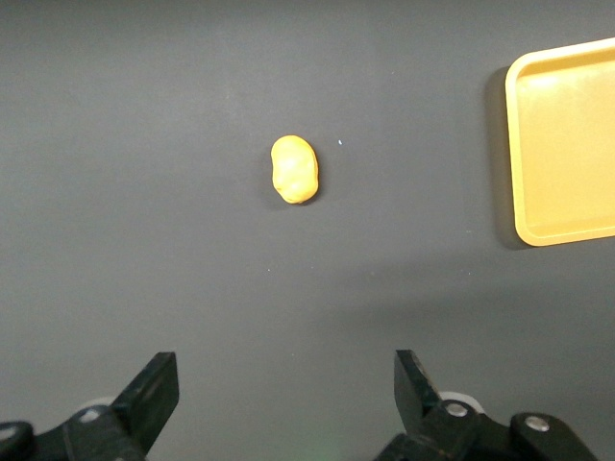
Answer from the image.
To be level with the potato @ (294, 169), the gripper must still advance 36.0 cm.
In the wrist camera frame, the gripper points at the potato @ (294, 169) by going up.
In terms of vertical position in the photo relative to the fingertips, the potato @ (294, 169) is further up.
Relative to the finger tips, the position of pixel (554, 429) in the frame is lower.
